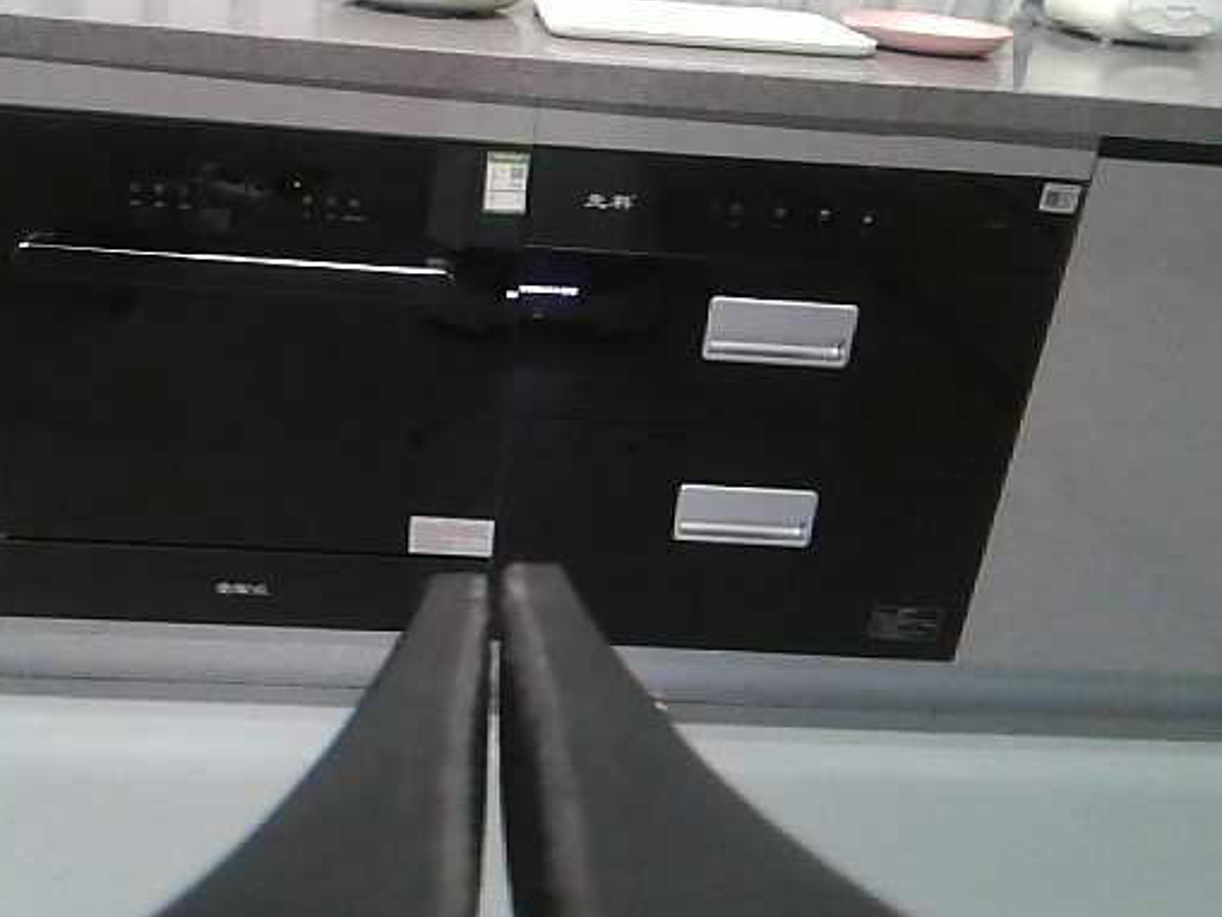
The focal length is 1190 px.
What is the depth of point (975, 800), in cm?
143.8
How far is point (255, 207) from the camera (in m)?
1.235
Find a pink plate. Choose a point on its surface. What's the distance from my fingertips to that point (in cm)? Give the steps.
Where the fingertips would meet: at (487, 647), depth ≈ 12.0 cm
Pink plate: at (932, 34), depth ≈ 136.3 cm
Forward = object depth − fingertip depth = 136.3 − 12.0 = 124.3 cm
Right of the fingertips ≈ 50.9 cm
Down from the fingertips ≈ -39.0 cm
Total distance = √(forward² + right² + down²) = √(124.3² + 50.9² + (-39.0)²) = 139.9 cm
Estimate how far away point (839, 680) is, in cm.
152.0
